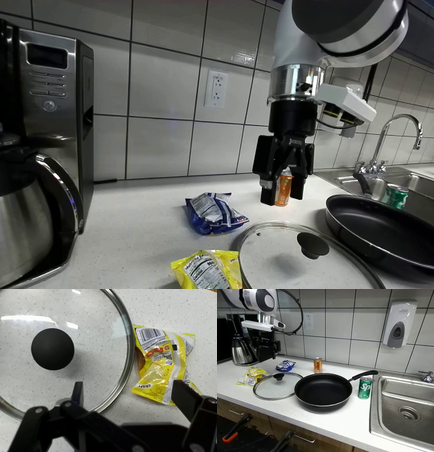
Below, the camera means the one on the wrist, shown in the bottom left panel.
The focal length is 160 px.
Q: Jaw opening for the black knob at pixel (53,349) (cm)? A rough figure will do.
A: 6cm.
